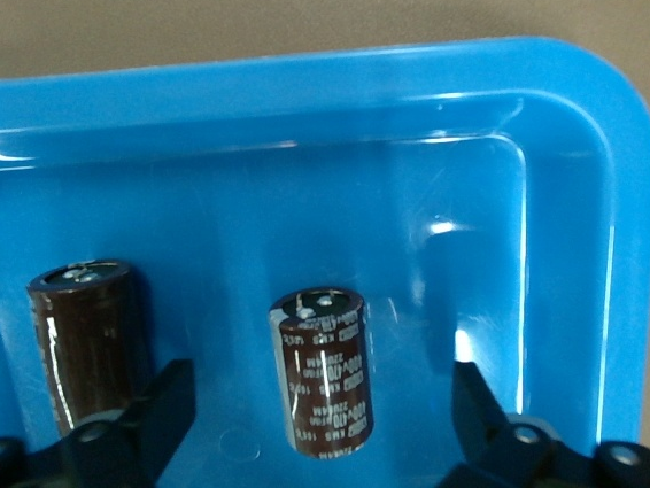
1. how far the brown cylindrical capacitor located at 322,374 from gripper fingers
4cm
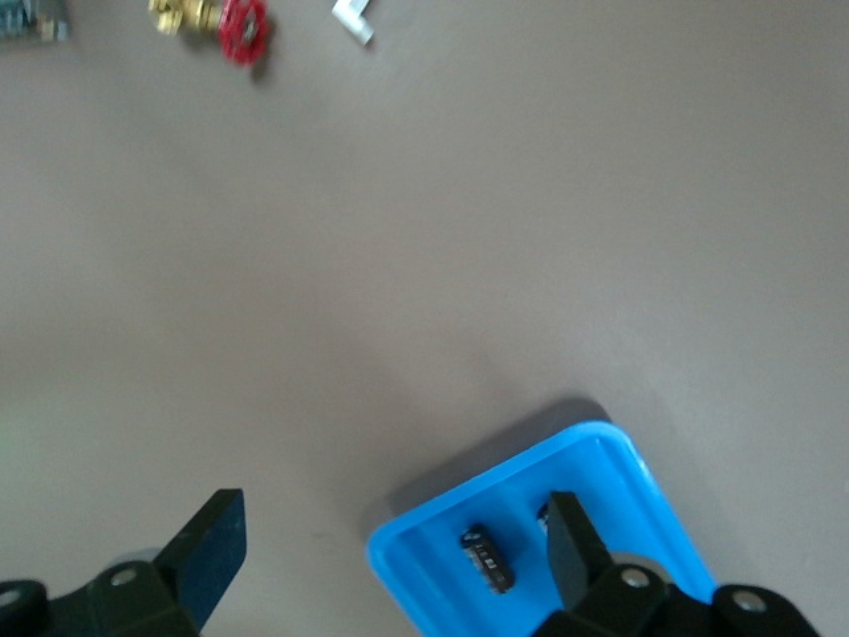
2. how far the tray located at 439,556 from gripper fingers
38cm
